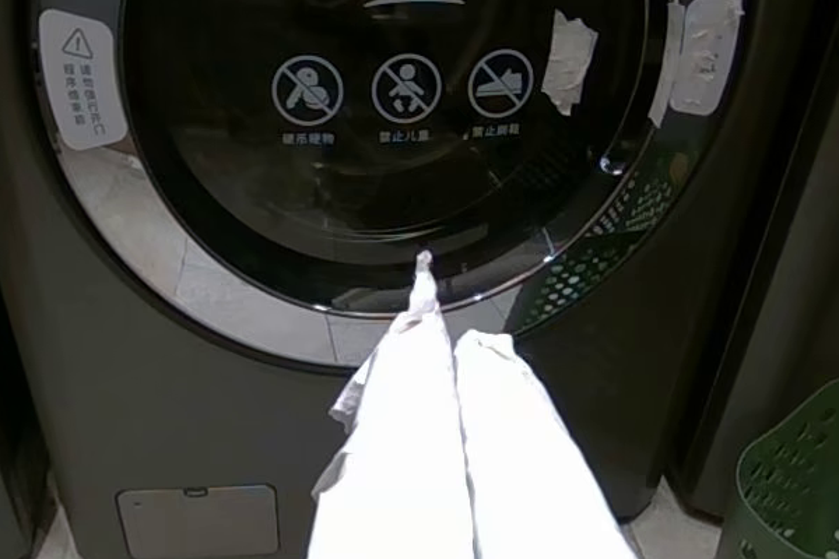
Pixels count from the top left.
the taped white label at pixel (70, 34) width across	2.0 inches.
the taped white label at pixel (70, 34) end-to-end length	3.6 inches.
